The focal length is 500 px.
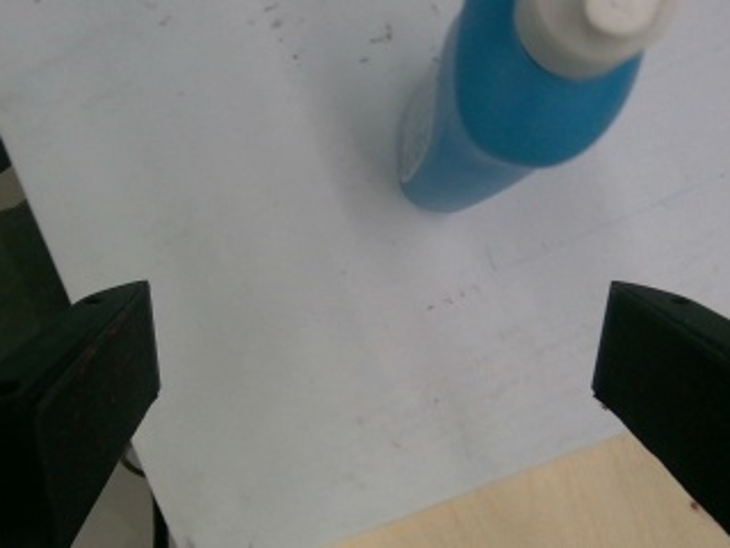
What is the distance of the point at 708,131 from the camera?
312mm

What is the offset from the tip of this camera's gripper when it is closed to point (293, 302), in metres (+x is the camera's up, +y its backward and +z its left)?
(-0.009, -0.189, 0.045)

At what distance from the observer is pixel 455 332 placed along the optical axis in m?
0.308

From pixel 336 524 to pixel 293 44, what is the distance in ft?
0.974

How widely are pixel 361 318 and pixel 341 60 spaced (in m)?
0.156

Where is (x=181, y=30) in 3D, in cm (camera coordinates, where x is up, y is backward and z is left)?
(14.7, -29.1, 11.1)

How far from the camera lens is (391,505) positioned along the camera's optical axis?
31.1 cm

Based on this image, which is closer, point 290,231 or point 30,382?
point 30,382

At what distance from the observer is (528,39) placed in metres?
0.122

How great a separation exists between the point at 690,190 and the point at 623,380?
274 millimetres

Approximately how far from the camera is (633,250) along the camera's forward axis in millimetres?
312

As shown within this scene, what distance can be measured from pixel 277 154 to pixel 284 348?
4.67 inches

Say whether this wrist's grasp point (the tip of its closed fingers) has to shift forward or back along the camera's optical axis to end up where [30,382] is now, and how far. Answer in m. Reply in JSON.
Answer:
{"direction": "back", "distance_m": 0.054}

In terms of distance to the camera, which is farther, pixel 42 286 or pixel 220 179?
pixel 42 286

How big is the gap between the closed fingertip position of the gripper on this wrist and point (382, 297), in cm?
19.2

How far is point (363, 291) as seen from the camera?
0.997 ft

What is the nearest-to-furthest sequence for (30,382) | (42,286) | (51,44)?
(30,382), (51,44), (42,286)

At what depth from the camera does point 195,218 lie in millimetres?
296

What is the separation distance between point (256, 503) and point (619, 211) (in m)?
0.287

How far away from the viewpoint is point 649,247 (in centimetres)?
31.3

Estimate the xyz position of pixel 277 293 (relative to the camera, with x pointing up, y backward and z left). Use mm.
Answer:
(-12, -301, 54)

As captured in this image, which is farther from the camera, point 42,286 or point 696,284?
point 42,286

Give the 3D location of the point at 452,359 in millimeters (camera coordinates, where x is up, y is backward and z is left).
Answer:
(-53, -309, -53)

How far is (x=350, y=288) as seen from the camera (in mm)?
303

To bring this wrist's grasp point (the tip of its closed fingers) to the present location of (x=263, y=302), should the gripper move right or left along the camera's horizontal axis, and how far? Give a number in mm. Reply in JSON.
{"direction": "left", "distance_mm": 63}

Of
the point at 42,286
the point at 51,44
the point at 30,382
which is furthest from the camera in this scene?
the point at 42,286

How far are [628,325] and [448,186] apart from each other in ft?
0.451
